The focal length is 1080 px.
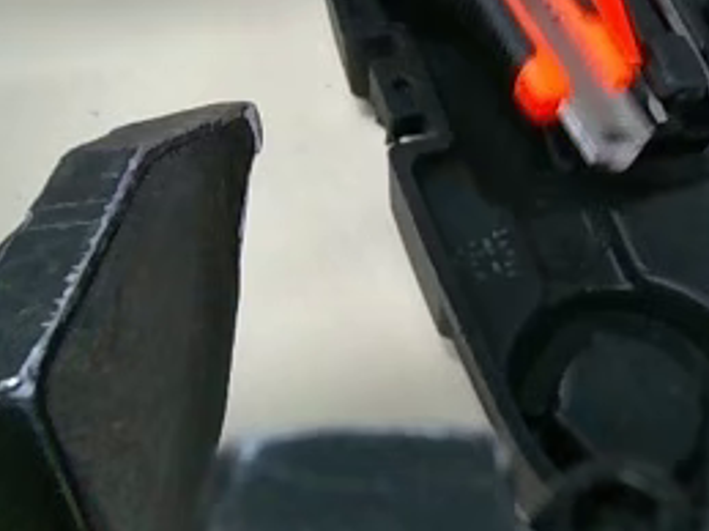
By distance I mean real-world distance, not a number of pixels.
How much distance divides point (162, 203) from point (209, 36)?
218mm

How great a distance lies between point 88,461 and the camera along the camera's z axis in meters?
0.067

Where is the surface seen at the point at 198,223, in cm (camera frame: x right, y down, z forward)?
(-1.2, -0.4, 8.6)

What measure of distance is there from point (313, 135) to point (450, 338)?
6.3 cm

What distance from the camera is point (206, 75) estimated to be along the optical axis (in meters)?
0.281

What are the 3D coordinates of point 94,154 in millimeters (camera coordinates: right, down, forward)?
(-18, -8, 80)

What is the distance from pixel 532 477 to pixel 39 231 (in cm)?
15.7

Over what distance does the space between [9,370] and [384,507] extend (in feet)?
0.079

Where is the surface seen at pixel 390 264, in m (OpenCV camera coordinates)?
(0.009, -0.001, 0.258)

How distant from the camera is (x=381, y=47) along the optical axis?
0.879ft

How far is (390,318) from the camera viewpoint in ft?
0.824

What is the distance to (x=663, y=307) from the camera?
0.783ft

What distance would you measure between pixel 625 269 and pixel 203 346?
17.2 centimetres

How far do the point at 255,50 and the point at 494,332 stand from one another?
4.20 inches

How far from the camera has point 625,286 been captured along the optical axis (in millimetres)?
241

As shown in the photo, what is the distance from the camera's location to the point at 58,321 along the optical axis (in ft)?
0.215

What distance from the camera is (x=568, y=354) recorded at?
233 mm

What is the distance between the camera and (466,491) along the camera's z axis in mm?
50
